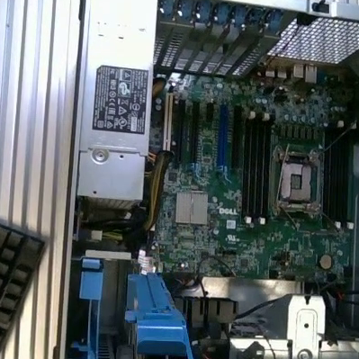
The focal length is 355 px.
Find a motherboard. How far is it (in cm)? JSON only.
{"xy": [248, 171], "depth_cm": 50.2}
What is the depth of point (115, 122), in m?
0.34
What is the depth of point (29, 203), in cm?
48.6
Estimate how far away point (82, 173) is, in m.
0.33
